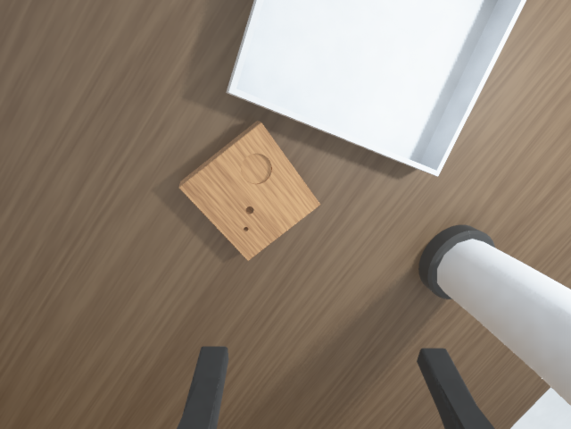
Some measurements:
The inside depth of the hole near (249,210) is 0.6 centimetres.
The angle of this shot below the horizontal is 66 deg.
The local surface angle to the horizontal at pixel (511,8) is 89 deg.
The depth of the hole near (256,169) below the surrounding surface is 0.3 centimetres.
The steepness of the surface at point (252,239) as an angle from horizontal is 0 deg.
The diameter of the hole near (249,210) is 0.7 centimetres.
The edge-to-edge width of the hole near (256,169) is 2.7 centimetres.
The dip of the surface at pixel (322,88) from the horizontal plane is 0 deg.
